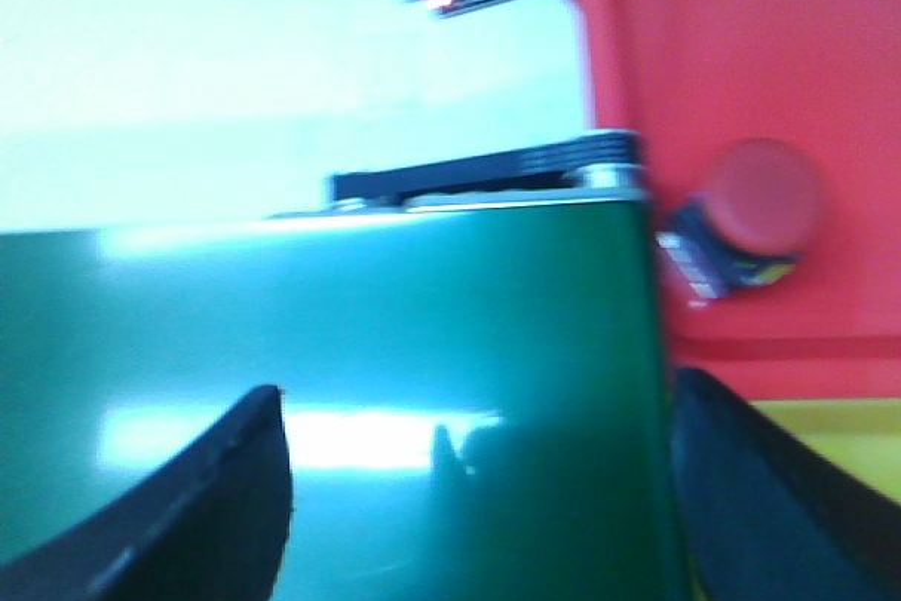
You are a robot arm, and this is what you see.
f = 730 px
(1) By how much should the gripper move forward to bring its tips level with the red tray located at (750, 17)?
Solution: Roughly 9.7 in
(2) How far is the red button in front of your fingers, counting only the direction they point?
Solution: Roughly 4.7 in
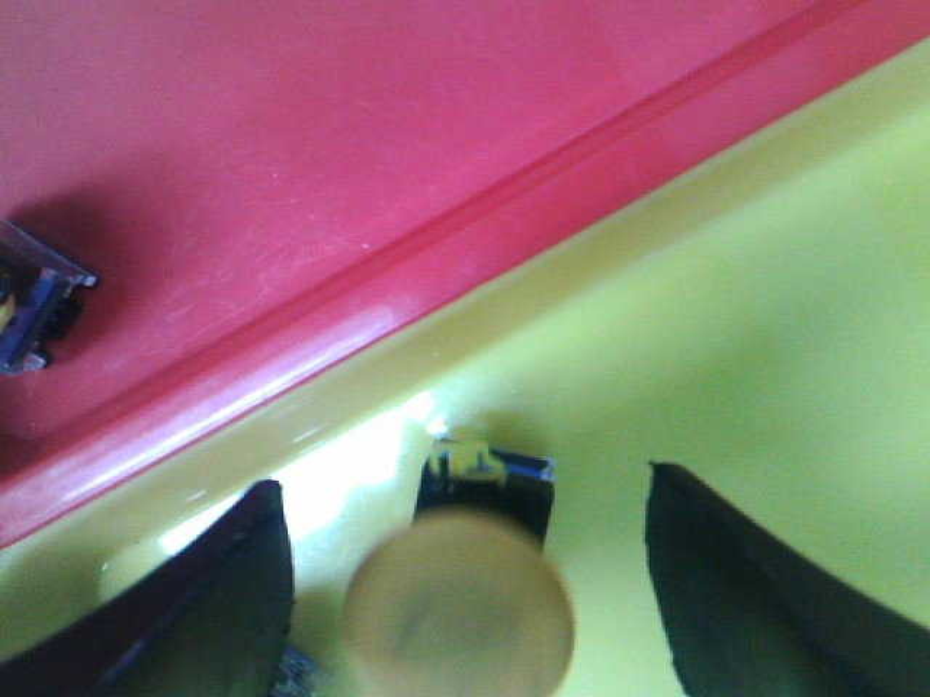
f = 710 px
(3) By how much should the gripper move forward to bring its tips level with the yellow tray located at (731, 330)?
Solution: Roughly 3.1 in
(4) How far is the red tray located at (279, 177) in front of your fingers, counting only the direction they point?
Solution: Roughly 4.0 in
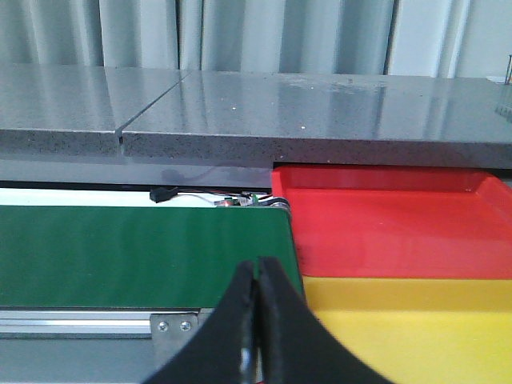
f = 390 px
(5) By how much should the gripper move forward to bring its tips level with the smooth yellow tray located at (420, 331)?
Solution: Roughly 7.4 in
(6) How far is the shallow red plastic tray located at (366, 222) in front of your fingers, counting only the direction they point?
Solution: Roughly 14.7 in
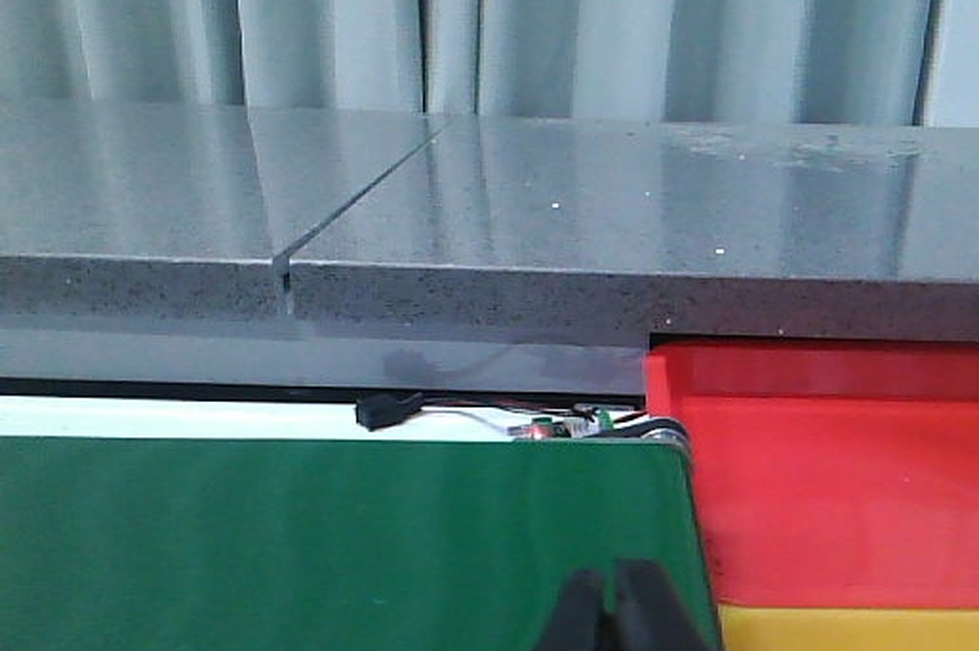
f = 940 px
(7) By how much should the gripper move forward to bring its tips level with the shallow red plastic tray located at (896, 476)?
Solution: Roughly 14.7 in
